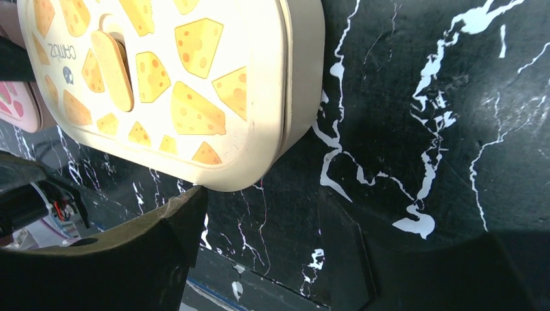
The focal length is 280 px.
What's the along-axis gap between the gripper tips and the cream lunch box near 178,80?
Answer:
Around 2.3 centimeters to go.
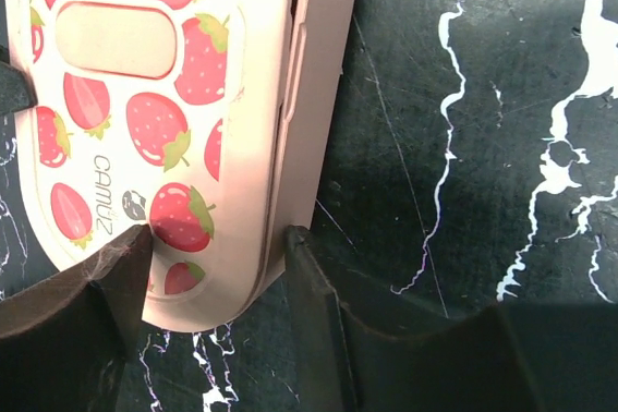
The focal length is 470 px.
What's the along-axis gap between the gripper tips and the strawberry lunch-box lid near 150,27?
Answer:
Around 3.4 centimeters to go.
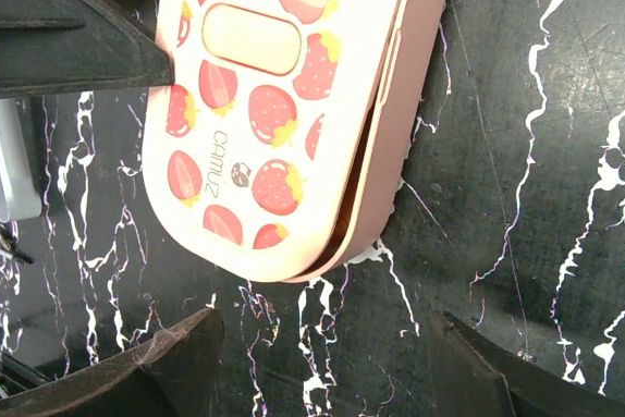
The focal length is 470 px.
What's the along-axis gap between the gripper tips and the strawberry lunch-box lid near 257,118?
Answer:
Around 8.1 centimeters to go.
